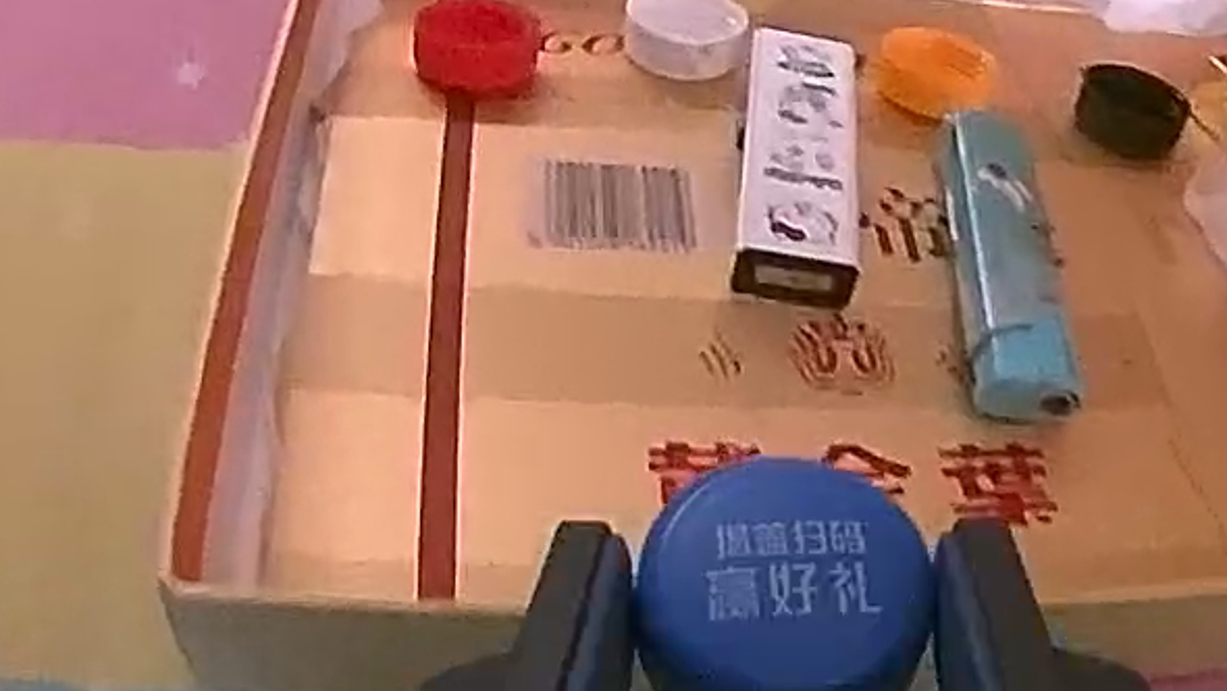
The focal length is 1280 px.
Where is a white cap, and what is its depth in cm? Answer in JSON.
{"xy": [689, 32], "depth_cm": 31.1}
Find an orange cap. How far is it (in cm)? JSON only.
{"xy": [934, 63], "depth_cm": 32.3}
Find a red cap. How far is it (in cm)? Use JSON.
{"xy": [475, 42], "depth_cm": 28.5}
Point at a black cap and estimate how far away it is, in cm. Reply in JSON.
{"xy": [1136, 107], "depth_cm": 32.2}
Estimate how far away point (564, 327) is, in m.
0.242
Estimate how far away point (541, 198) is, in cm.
26.5
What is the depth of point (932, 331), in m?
0.262
